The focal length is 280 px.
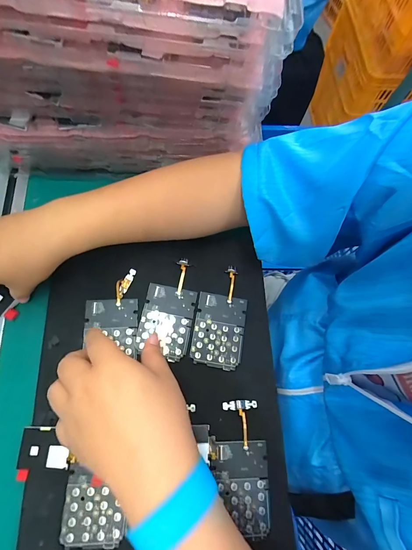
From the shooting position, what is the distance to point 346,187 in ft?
0.743

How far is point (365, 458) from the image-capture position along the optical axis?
9.24 inches

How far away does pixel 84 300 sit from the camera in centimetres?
31.5

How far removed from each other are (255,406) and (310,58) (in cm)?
111.9

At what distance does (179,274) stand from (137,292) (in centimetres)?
5.3

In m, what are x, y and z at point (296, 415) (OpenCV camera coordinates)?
(0.111, 0.174, 0.344)

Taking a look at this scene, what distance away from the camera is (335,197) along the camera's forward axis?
23.3 centimetres

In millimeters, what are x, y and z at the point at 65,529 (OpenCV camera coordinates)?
(-124, 225, 246)

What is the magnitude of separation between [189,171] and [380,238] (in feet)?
0.599

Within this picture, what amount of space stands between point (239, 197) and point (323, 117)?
1448 millimetres

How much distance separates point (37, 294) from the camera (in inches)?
12.53

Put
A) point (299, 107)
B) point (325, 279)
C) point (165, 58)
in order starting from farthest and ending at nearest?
1. point (299, 107)
2. point (325, 279)
3. point (165, 58)

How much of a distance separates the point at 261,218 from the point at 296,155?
0.063 meters

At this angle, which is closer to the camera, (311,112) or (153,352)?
(153,352)

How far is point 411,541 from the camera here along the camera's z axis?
0.187 m

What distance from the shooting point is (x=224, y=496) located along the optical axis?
0.867 feet

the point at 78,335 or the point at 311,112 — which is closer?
the point at 78,335

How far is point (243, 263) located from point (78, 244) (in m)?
0.186

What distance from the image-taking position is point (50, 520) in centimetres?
25.1

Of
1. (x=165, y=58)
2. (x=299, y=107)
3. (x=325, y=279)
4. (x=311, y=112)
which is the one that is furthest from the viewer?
(x=311, y=112)

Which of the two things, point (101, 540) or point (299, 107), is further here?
point (299, 107)

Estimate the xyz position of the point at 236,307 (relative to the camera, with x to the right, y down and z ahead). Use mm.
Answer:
(36, 38, 324)

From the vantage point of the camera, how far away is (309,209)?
9.92 inches
